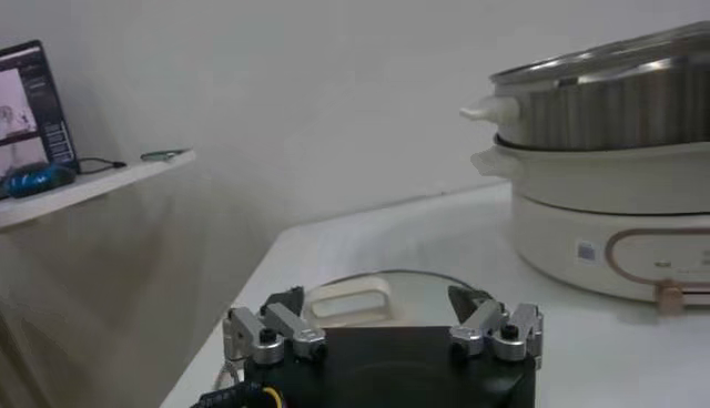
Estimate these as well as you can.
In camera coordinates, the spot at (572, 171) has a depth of 13 inches.
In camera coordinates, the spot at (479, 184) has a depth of 29 inches.
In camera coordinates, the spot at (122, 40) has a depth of 29 inches.
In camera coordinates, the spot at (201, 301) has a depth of 35 inches.
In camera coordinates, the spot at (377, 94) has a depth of 28 inches.
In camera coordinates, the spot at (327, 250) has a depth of 25 inches.
